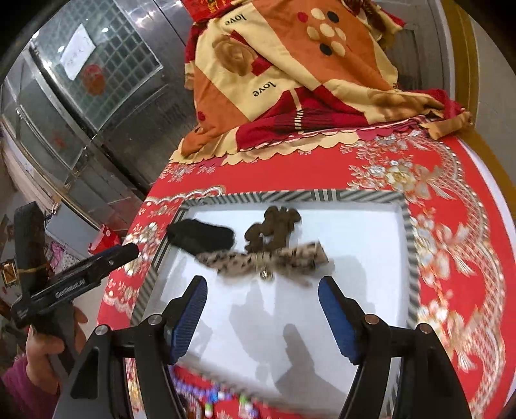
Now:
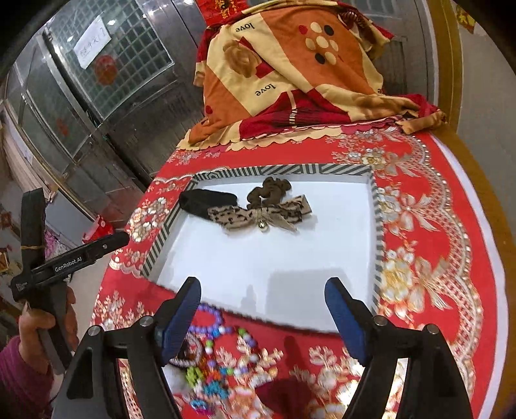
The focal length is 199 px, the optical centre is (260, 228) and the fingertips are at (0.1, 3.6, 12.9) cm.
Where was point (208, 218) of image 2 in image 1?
[199, 260]
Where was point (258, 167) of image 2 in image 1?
[257, 193]
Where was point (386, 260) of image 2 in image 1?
[416, 320]
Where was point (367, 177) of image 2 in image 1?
[397, 205]
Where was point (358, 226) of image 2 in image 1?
[387, 275]
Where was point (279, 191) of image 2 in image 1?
[285, 229]
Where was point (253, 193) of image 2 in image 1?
[252, 231]
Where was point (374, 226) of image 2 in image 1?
[407, 273]
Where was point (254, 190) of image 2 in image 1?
[254, 227]
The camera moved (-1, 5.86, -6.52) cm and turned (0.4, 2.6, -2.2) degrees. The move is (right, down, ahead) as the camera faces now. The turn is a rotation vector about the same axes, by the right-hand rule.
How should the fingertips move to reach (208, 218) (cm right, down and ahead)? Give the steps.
In image 1: (199, 260)
Lens distortion: small
With the camera's turn undone = (199, 260) rotated by (-0.4, -2.6, 2.2) degrees = (188, 259)
Parallax in y = 259 - 218 = 41 px
Pixels from centre = 259 - 228 = 31 px
Depth = (focal length * move down - pixels from centre * move ahead) / parallax = (199 * 5.86 - 31 * (-6.52)) / 41 = (1166.14 - (-202.12)) / 41 = 1368.26 / 41 = 33.4 cm
Right of the camera ~ -8.9 cm
Down from the camera ~ -1.8 cm
Offset = (right, down, depth) - fingertips = (-8.9, -1.8, 33.4) - (0.1, 3.6, 12.9) = (-9.0, -5.4, 20.5) cm
Is that point where the fingertips would close? no
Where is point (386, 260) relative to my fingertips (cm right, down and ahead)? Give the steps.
In image 1: (416, 320)
Lens distortion: too large to triangulate
Depth by eye ~ 20.7 cm
Right of the camera ~ 15.6 cm
Down from the camera ~ 4.0 cm
Offset = (right, down, depth) - fingertips = (15.6, 4.0, 20.7) - (0.1, 3.6, 12.9) = (15.5, 0.4, 7.8) cm
Is that point where the fingertips would close? no
